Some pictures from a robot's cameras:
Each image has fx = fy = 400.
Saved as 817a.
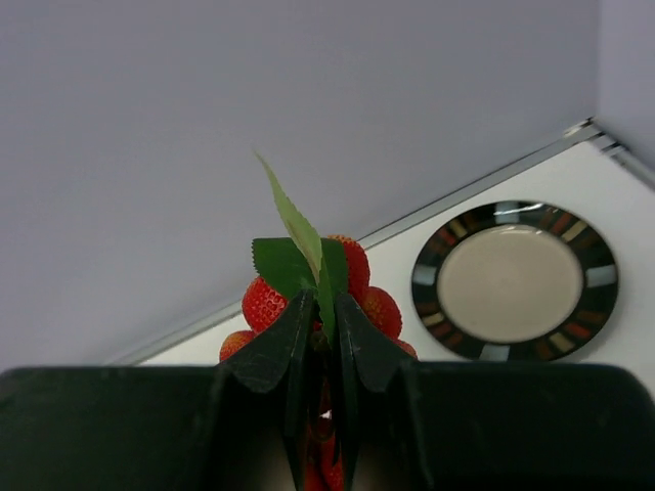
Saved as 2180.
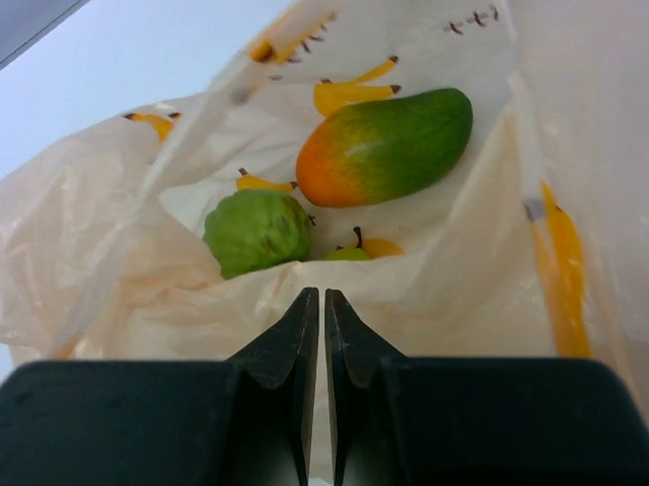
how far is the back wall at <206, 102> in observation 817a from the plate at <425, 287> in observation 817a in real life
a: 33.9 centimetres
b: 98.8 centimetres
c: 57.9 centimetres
a
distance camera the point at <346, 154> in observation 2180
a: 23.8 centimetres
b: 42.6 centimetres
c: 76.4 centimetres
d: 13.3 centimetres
a
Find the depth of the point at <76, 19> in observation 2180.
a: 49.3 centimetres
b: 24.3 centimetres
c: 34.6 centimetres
a
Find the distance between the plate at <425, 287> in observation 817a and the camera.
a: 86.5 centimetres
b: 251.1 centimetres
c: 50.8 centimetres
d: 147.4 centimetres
c
